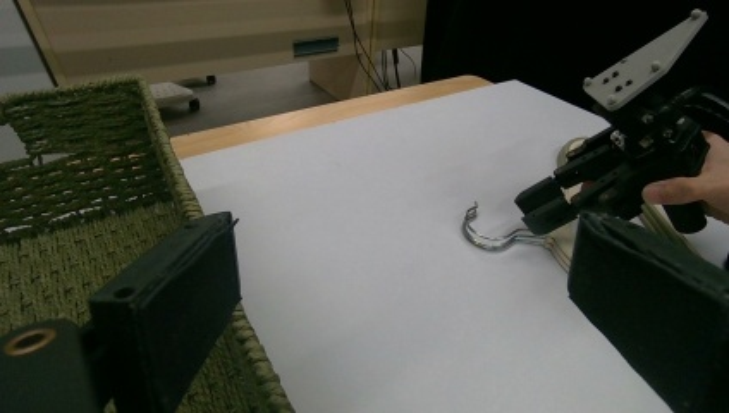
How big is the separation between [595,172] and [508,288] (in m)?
0.134

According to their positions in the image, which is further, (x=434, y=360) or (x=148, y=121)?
(x=148, y=121)

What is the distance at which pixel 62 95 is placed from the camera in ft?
0.910

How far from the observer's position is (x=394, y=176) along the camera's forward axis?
0.426m

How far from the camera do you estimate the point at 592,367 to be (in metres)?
0.257

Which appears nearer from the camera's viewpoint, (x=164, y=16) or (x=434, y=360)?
(x=434, y=360)

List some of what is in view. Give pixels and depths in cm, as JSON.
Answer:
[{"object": "hook", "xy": [487, 236], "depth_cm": 35.7}]

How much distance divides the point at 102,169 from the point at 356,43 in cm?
151.4

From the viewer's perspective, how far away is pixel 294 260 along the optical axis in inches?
12.42

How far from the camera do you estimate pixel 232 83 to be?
2.110 metres

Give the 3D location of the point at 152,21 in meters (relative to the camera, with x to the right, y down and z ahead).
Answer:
(-0.684, -0.595, 1.189)

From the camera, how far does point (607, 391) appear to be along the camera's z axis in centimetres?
24.4

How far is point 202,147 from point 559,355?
1.480ft

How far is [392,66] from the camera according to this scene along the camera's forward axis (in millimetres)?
1982

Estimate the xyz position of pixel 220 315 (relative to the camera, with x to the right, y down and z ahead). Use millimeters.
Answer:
(-32, 25, 84)

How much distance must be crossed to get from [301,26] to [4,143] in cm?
106.2

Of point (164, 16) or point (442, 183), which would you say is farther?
point (164, 16)

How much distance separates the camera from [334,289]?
29.5 cm
